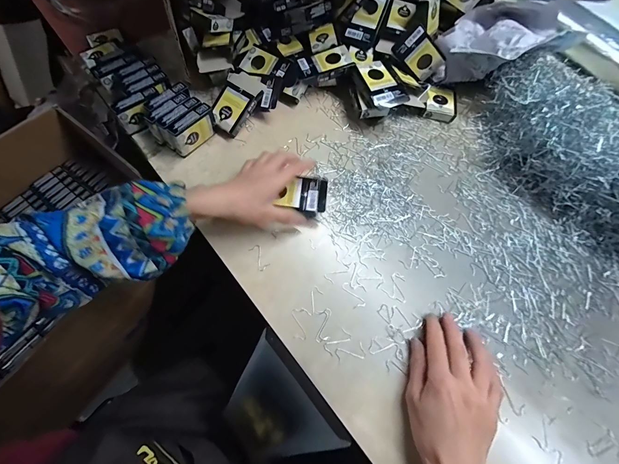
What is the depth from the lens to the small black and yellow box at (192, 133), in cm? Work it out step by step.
Edge pixels: (166, 143), (211, 110)
Physical size across the line of sight ≈ 8.7 cm
Size in the image = sqrt((211 - 166)^2 + (143 - 110)^2) = 56 px
Focal length ≈ 290 px
Depth = focal length * physical size / size in the image = 290 * 8.7 / 56 = 45.1 cm
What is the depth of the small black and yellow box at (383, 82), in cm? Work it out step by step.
Edge pixels: (360, 65), (395, 107)
Physical size across the line of sight ≈ 9.0 cm
Size in the image = sqrt((395 - 360)^2 + (107 - 65)^2) = 55 px
Depth = focal length * physical size / size in the image = 290 * 9.0 / 55 = 47.5 cm
